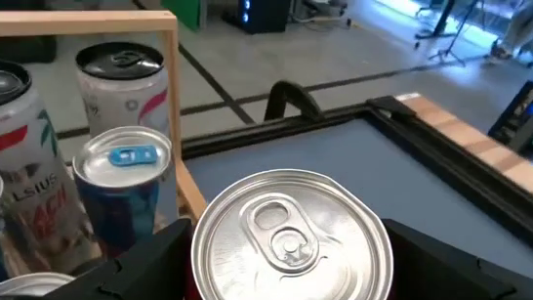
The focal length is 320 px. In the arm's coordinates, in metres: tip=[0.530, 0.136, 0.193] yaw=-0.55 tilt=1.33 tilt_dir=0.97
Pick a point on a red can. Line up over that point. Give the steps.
Red can: pixel (292, 256)
Where the gripper would land: (285, 234)
Error right in the image ≈ -0.003 m
Error up in the image ≈ -0.022 m
Image right, in the arm's axes = (cos(yaw), sin(yaw)) = (cos(-0.55), sin(-0.55)) = (0.853, -0.523)
Image up, in the arm's axes = (-sin(yaw), cos(yaw)) = (0.523, 0.853)
Move = error right × image right + error up × image up = -0.003 × (0.853, -0.523) + (-0.022) × (0.523, 0.853) = (-0.014, -0.017) m
New position = tip + move = (0.530, 0.136) + (-0.014, -0.017) = (0.516, 0.119) m
Length of the move = √((-0.014)² + (-0.017)²) = 0.022 m
Lined up to begin with (within 0.02 m)? 0.022 ≥ 0.02, so no
